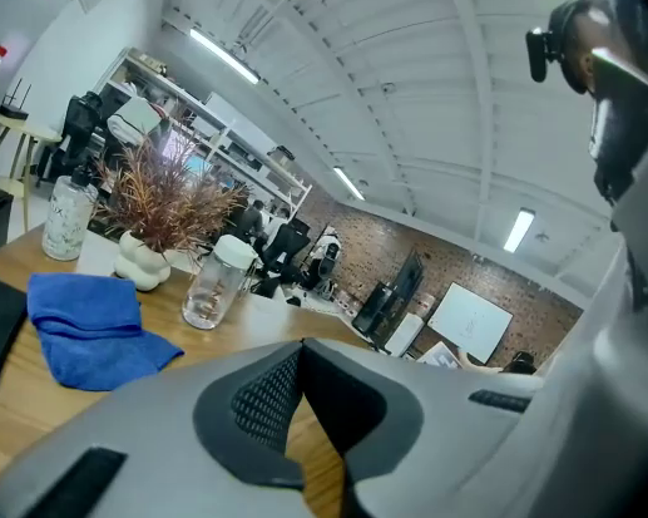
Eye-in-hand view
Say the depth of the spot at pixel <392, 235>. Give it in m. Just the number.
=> 4.119
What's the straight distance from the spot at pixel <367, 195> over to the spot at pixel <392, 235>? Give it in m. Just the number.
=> 1.191
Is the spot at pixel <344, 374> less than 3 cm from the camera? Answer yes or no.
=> no
